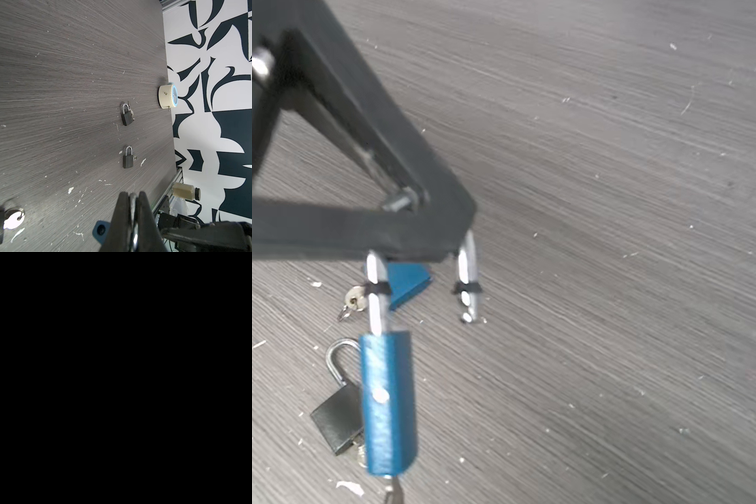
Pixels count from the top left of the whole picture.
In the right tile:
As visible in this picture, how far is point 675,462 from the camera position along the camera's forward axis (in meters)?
0.269

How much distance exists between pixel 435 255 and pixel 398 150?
0.027 m

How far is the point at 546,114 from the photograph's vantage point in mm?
405

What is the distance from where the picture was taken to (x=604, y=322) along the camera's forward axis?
30.9 cm

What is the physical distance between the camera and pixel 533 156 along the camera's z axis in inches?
15.00

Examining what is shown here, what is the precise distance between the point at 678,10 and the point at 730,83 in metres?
0.089

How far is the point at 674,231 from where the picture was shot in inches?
13.70

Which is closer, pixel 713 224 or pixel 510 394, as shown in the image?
pixel 510 394

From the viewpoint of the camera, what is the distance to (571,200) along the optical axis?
0.359 meters

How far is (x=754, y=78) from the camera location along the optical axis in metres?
0.424

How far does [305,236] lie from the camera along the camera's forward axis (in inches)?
3.88

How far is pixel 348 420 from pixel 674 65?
35.9cm

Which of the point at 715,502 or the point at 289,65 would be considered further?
the point at 715,502

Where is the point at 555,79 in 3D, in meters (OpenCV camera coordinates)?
(0.034, -0.131, 0.427)

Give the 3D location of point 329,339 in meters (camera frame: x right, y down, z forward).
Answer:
(-0.117, 0.055, 0.288)

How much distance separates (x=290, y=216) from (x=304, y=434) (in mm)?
208
